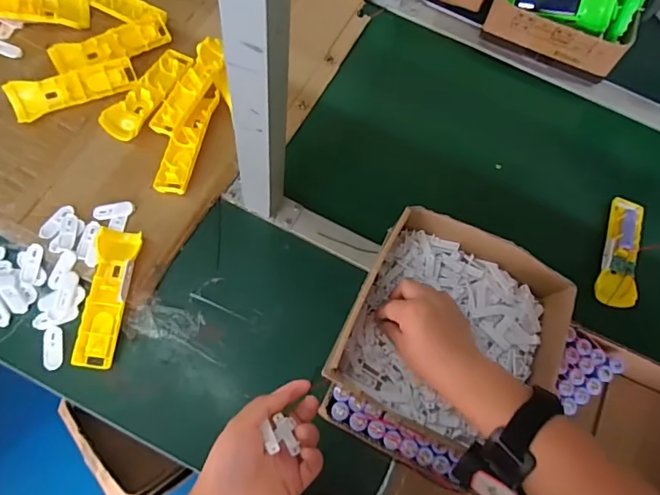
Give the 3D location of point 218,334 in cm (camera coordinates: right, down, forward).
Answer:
(-13.5, 10.5, 59.2)

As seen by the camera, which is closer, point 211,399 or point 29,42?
point 211,399

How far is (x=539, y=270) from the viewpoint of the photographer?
1.655 feet

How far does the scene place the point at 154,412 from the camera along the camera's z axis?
0.565m

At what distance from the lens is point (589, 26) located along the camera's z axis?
0.716 m

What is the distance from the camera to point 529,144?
839 mm

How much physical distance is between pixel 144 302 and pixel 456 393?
15.10 inches

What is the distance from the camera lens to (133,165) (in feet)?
2.120

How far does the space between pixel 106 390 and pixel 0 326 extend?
0.148 meters

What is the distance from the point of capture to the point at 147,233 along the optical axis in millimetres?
617

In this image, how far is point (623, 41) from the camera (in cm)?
73.9

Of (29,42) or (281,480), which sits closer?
(281,480)

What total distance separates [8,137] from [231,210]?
0.312 metres

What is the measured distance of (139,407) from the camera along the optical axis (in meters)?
0.565

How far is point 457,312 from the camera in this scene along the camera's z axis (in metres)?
0.451

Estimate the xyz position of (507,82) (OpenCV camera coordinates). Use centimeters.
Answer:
(29.9, -27.8, 82.2)

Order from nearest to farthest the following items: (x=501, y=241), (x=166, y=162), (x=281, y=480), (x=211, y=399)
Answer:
(x=281, y=480), (x=501, y=241), (x=211, y=399), (x=166, y=162)

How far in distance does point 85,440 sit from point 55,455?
46.4cm

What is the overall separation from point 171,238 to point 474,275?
0.372 m

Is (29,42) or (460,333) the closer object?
(460,333)

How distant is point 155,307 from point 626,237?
62.9 centimetres

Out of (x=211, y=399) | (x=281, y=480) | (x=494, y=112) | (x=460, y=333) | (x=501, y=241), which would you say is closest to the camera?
(x=281, y=480)

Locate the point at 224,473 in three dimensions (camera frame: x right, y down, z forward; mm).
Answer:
(-79, 169, 367)
